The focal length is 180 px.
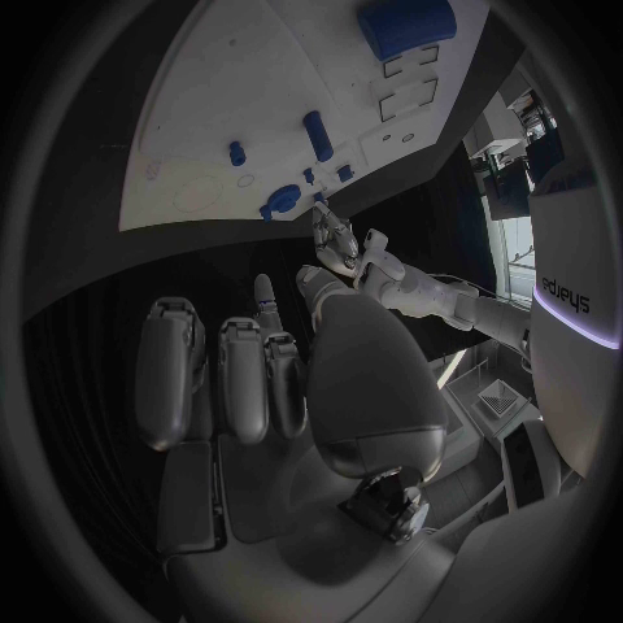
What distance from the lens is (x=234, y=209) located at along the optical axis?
0.248 meters

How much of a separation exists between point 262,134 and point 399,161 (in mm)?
346

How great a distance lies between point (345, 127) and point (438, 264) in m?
1.172

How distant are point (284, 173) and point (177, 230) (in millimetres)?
176

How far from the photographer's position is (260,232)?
430 millimetres

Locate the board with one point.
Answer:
[222, 117]

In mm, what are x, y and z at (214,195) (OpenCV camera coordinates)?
(-120, -120, 186)

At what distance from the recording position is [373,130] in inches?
7.03

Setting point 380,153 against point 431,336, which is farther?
point 431,336

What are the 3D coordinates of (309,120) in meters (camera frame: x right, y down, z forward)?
(0.001, -0.135, 0.118)

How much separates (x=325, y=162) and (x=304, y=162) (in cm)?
3.1

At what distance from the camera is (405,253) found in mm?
1008

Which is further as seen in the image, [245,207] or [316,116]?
[245,207]

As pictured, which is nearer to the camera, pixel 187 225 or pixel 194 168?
pixel 194 168

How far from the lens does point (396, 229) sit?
3.215 feet

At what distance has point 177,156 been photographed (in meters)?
0.090

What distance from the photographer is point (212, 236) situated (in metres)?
0.300

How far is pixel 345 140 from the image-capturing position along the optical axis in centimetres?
19.2
